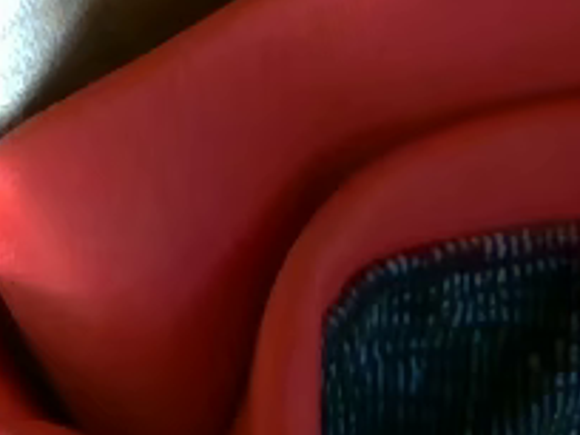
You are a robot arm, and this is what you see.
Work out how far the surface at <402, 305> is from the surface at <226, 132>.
2.2 cm
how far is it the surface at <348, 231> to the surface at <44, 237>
2.5 cm
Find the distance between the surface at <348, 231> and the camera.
7.2 cm
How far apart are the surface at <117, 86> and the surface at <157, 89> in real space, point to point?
0.3 cm
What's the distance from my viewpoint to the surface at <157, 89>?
6.9 cm
